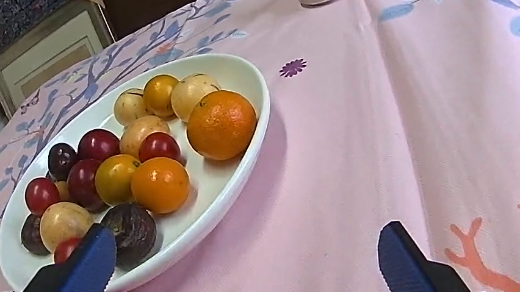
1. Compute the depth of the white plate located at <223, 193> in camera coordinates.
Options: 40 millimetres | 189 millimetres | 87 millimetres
189 millimetres
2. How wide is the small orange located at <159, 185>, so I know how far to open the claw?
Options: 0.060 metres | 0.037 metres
0.037 metres
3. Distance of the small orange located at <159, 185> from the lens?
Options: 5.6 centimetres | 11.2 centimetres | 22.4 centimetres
22.4 centimetres
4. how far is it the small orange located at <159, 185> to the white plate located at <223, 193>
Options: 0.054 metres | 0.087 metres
0.054 metres
